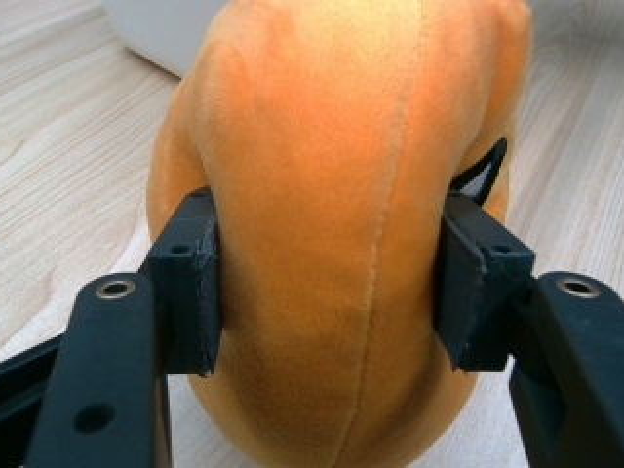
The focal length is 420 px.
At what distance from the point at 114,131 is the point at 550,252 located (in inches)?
10.05

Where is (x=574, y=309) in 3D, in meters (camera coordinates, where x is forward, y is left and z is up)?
(0.069, -0.042, -0.012)

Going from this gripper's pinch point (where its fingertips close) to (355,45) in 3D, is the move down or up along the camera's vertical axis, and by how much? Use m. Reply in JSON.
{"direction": "up", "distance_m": 0.030}

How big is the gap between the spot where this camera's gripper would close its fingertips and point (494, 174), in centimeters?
4.7

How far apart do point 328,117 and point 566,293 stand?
5.1 cm

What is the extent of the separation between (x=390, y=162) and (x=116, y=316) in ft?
0.177

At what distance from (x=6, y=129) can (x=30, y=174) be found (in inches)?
2.00

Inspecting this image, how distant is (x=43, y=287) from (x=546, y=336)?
0.197 metres

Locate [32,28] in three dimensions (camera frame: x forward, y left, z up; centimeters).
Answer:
(33.7, 23.1, 17.0)

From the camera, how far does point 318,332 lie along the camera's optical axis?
84mm

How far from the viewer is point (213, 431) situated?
153 mm

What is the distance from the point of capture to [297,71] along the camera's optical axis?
7.9cm

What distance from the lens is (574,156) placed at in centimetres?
26.1

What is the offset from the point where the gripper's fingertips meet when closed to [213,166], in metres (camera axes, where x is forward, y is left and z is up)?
(-0.019, 0.021, 0.010)

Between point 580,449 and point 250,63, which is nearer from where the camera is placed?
point 580,449

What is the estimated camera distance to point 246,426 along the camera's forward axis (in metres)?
0.096

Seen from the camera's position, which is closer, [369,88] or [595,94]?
[369,88]

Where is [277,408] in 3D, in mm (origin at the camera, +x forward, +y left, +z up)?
(90, 7, -37)

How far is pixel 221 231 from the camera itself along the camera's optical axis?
0.090 metres

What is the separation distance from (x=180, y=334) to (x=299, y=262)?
0.088ft

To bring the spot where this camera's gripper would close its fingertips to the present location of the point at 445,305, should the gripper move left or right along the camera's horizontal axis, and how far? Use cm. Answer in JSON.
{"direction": "right", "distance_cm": 2.7}

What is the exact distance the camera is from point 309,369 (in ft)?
0.283

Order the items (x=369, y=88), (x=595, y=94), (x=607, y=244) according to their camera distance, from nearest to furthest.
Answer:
(x=369, y=88)
(x=607, y=244)
(x=595, y=94)

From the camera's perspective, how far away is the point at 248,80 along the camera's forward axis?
0.270ft

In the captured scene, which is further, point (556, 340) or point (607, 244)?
point (607, 244)

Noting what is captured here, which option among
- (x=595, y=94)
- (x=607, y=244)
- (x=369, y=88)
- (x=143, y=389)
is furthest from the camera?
(x=595, y=94)

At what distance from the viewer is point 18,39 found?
1.065 feet
